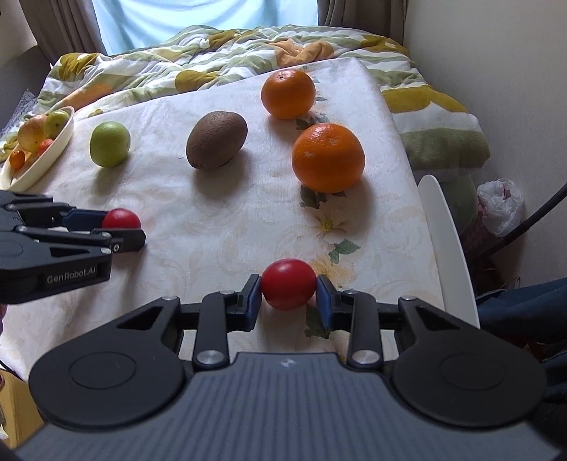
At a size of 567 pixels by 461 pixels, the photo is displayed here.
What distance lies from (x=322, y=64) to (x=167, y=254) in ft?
1.052

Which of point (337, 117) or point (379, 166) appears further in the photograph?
point (337, 117)

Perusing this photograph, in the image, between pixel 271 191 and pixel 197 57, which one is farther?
pixel 197 57

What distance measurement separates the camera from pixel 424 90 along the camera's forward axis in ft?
1.462

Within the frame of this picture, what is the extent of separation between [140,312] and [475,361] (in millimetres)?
100

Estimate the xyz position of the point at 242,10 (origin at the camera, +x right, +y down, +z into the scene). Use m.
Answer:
(-0.237, -1.123, 1.097)

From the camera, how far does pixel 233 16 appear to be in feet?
3.662

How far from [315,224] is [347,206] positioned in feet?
0.095

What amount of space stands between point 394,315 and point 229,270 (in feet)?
0.396

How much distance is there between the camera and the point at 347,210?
0.196 metres

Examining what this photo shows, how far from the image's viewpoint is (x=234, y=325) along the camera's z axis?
0.307 feet

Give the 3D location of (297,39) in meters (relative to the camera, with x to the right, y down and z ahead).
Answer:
(0.046, -0.697, 0.863)

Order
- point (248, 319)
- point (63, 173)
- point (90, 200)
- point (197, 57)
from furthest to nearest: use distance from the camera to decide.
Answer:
point (197, 57)
point (63, 173)
point (90, 200)
point (248, 319)

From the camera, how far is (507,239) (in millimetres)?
371

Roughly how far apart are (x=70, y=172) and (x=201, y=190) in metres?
0.214

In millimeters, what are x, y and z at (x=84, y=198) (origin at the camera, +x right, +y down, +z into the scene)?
(-221, -22, 227)

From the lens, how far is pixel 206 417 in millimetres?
37

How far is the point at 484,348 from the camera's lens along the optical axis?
0.049 meters

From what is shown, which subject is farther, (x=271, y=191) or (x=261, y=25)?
(x=261, y=25)

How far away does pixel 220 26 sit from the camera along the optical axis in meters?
1.160

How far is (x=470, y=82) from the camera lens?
0.595 m

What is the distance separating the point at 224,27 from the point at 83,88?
857 millimetres

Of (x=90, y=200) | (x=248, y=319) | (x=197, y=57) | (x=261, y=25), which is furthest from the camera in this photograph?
(x=261, y=25)
